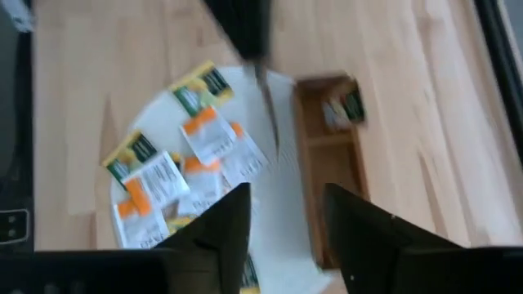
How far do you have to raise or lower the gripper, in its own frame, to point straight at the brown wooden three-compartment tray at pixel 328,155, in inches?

3.5 inches down.

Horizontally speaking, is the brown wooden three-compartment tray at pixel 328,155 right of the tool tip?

yep

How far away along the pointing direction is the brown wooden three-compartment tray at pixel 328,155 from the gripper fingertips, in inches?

10.3 inches forward.

